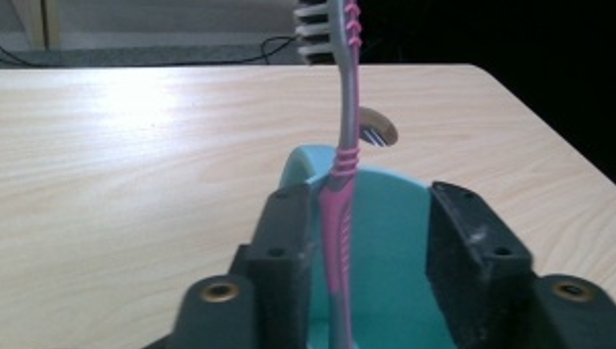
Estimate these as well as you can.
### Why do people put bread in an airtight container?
It keeps the bread from drying out and going stale too quickly.

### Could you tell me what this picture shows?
A pink and grey toothbrush stands in a teal cup on a table, with dark gripper fingers on either side.

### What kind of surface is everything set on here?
A light wood-look tabletop

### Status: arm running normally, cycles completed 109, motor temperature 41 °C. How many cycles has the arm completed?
The arm has completed 109 cycles.

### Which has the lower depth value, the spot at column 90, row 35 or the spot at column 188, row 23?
spot at column 90, row 35

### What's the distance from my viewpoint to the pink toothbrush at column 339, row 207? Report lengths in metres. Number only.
0.128

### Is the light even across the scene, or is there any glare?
It isn't even, as there is a bright patch of glare towards the upper left.

